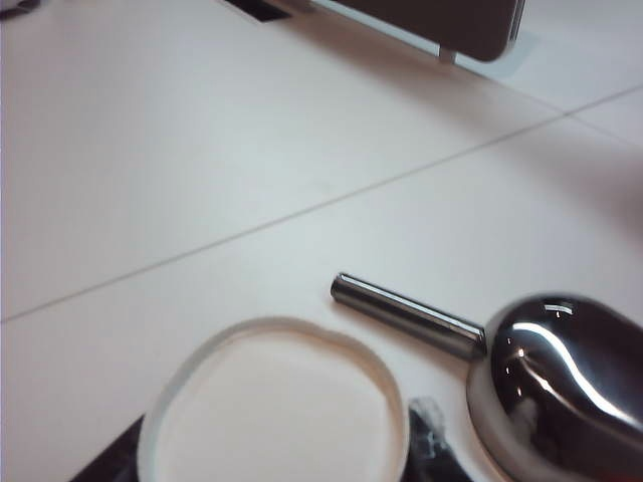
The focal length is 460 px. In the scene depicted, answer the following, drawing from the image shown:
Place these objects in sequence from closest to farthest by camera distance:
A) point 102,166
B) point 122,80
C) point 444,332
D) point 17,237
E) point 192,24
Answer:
point 444,332
point 17,237
point 102,166
point 122,80
point 192,24

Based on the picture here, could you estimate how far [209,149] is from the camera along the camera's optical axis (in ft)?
1.586

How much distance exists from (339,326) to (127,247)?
0.188 meters

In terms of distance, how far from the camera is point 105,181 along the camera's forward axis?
0.441 m

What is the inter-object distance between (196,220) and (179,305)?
0.315ft

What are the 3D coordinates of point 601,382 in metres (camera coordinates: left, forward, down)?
(-0.132, 0.220, 0.069)

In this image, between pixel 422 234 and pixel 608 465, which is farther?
pixel 422 234

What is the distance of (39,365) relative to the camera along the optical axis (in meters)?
0.286

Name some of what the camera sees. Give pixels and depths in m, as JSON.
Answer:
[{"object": "tubular handle", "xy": [410, 315], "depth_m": 0.286}]

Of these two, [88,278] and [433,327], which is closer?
[433,327]

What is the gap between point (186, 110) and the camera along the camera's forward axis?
21.85 inches

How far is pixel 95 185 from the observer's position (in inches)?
17.20

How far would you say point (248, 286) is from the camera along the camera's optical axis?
0.331m

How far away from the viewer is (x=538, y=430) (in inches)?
8.57

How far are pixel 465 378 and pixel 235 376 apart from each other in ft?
0.695

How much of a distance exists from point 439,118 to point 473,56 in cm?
12.0

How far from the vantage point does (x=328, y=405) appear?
0.297 ft

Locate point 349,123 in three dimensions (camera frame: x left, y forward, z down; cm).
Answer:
(-2.5, 52.2, -13.3)
